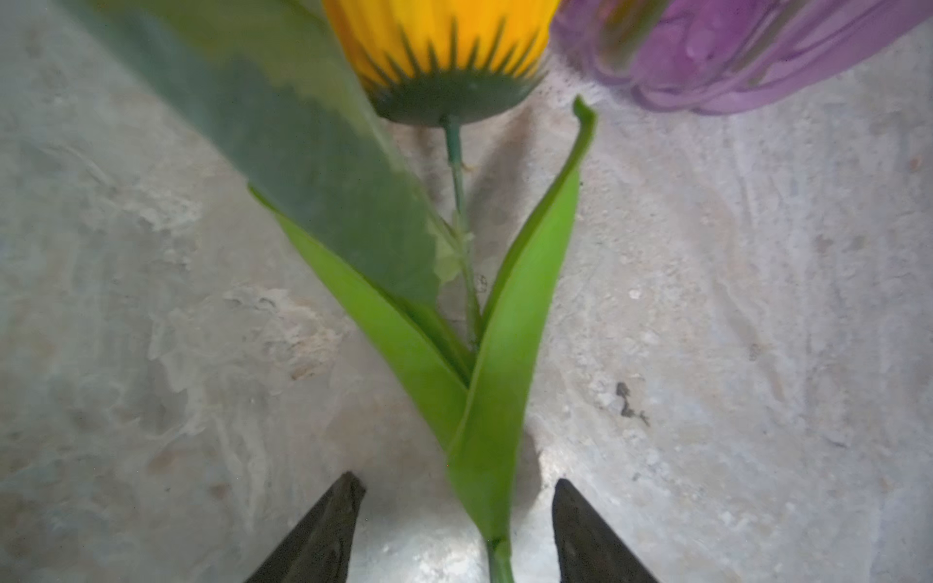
From where the fingers are now, what move reaches the yellow flower located at (443, 45)? Give all three directions.
A. left: 0 cm / up: 10 cm / forward: 1 cm
B. left: 0 cm / down: 10 cm / forward: 1 cm
A
